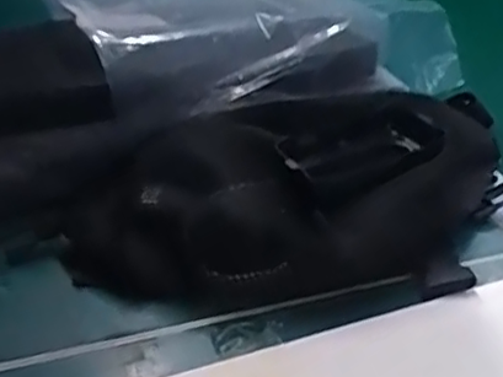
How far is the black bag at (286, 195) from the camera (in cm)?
47.4
